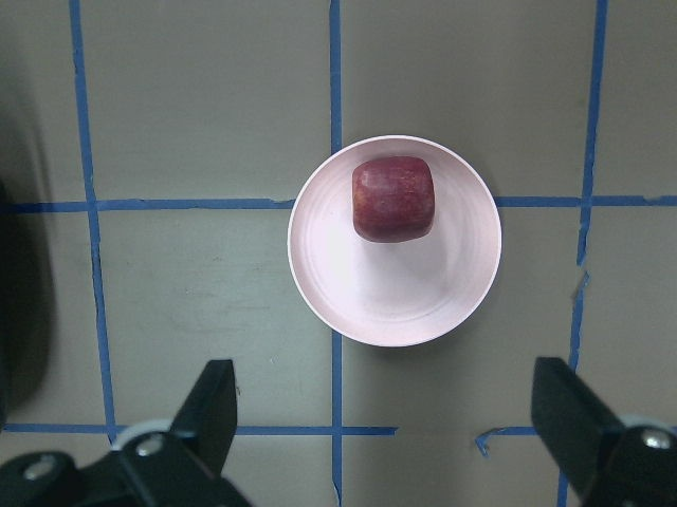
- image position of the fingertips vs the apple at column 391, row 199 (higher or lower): lower
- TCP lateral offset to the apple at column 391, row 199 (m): 0.019 to the right
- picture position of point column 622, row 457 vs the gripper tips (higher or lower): lower
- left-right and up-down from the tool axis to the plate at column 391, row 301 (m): 0.025 to the right; 0.077 down
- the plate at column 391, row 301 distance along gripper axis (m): 0.318
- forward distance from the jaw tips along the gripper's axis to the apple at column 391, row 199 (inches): 9.7
